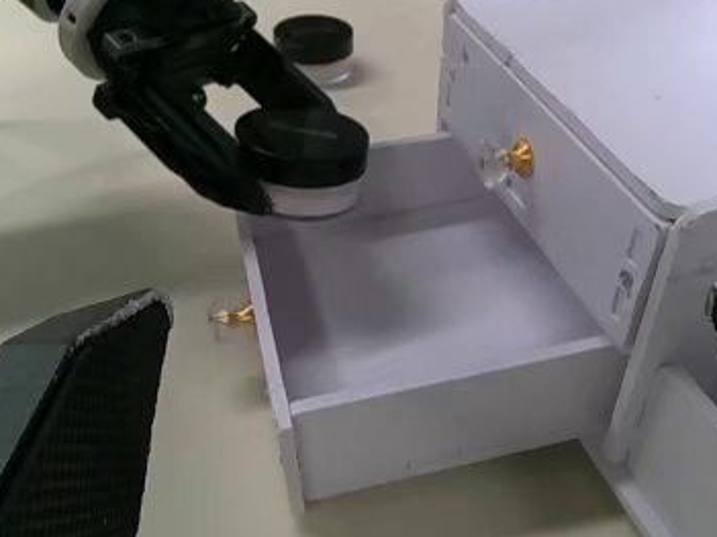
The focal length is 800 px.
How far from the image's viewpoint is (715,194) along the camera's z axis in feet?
0.733

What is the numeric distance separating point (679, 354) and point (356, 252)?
6.32 inches

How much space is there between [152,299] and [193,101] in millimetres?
231

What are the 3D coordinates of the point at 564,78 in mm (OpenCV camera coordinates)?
(74, -68, 280)

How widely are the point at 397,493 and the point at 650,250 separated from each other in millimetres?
129

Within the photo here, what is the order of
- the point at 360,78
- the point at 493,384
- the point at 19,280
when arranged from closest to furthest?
the point at 493,384 → the point at 19,280 → the point at 360,78

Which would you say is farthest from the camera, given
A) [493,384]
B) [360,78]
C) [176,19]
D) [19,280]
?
[360,78]

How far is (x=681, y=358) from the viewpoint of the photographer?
0.833ft

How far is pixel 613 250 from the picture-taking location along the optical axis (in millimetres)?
247

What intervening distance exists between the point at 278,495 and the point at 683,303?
0.155 metres

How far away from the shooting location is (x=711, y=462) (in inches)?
9.32

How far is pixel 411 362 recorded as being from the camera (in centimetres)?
32.3

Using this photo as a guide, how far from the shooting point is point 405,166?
375 millimetres

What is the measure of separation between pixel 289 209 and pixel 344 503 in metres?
0.111

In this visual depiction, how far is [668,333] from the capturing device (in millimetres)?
244

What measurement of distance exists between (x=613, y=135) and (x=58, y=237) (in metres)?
0.279

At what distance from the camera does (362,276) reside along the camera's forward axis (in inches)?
14.17

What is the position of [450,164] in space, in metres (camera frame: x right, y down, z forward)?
(0.044, -0.050, 0.379)

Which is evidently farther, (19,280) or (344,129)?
(19,280)

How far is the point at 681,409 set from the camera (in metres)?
0.247

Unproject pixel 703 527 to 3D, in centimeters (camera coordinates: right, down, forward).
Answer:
(10.7, 8.0, 24.7)

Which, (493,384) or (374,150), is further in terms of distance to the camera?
(374,150)

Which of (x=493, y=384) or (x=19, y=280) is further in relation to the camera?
(x=19, y=280)
